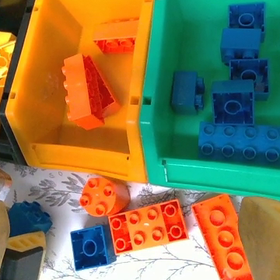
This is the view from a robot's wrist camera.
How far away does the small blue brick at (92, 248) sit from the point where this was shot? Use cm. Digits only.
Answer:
26.2
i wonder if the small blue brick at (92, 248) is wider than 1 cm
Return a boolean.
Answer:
True
